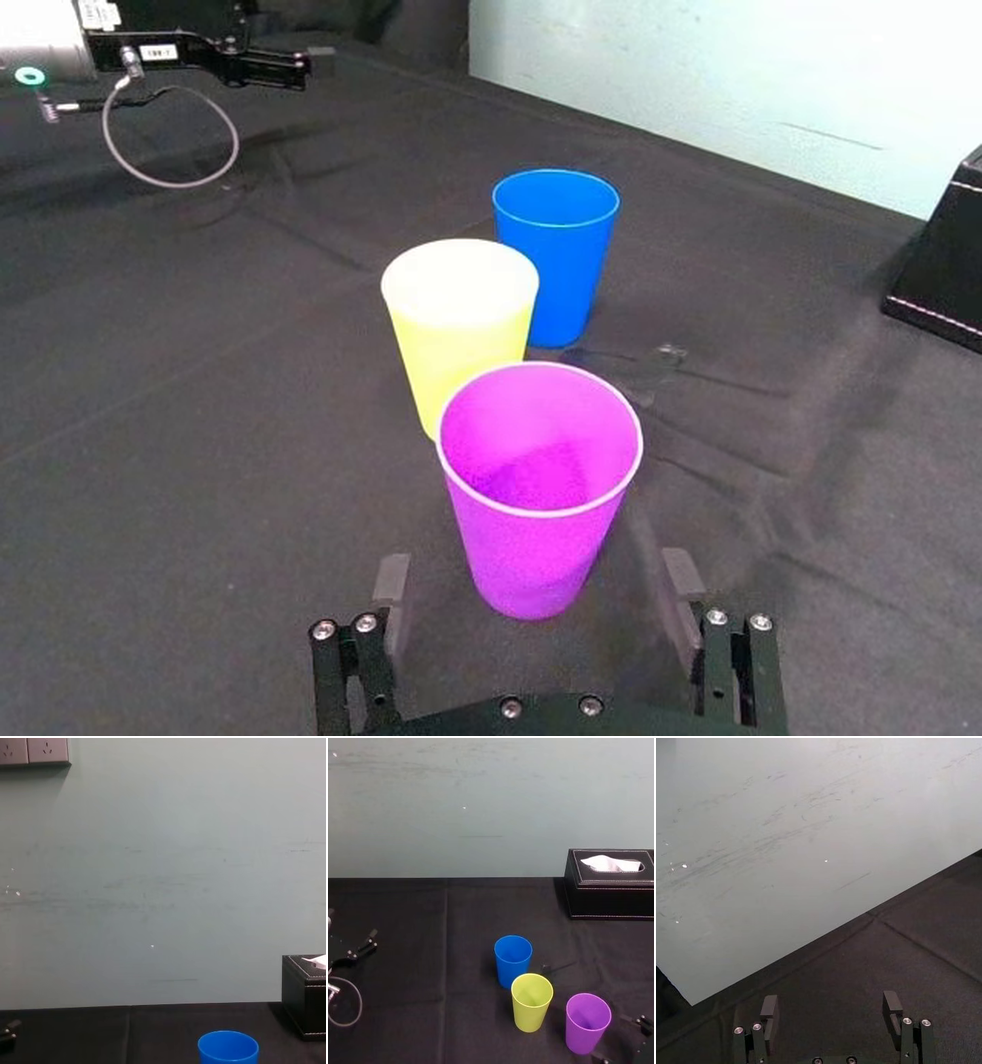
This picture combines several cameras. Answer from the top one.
what's the real distance the surface at (784,168) to the surface at (781,516)
1: 37.4cm
2: 21.2cm
3: 65.7cm
Answer: 3
Distance of the surface at (925,553) from the lens?
1: 25.0cm
2: 13.1cm
Answer: 1
How far is the surface at (784,168) from me, looking through this camera?
1: 43.0cm
2: 77.5cm
3: 139.5cm
Answer: 2
